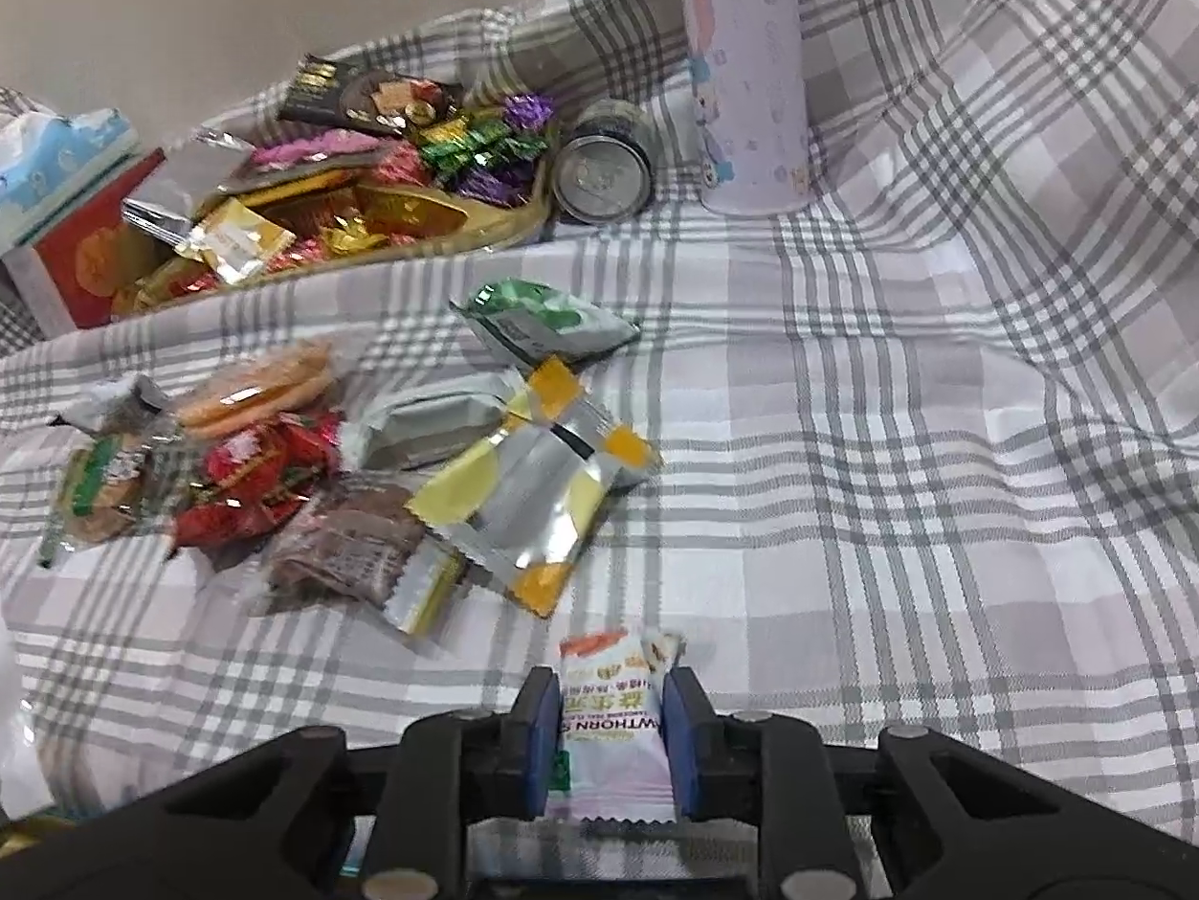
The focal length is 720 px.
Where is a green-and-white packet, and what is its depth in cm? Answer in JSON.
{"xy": [543, 324], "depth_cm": 26.2}
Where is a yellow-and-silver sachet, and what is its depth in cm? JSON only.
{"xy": [538, 485], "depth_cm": 21.9}
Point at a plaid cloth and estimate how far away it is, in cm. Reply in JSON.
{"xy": [977, 458], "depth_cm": 22.9}
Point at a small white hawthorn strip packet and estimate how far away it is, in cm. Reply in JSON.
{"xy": [615, 744], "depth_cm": 12.6}
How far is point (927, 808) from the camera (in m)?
0.069
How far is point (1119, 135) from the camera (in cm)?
19.3
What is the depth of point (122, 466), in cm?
26.1
